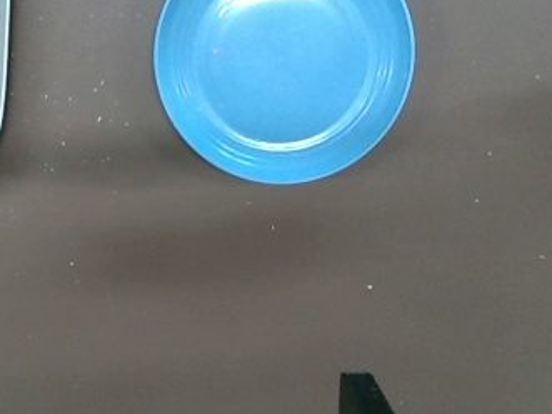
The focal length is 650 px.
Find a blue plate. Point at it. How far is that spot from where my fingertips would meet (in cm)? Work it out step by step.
Where the fingertips would meet: at (152, 387), depth ~ 16.4 cm
Blue plate: at (284, 50), depth ~ 51.1 cm
Ahead = object depth - fingertip depth = 51.1 - 16.4 = 34.7 cm
Right of the fingertips ~ 8.3 cm
Down from the fingertips ~ -13.5 cm
Total distance = sqrt(ahead**2 + right**2 + down**2) = sqrt(34.7**2 + 8.3**2 + (-13.5)**2) = 38.1 cm
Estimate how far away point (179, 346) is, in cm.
56.9
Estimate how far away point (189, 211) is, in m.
0.545
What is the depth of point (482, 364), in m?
0.568
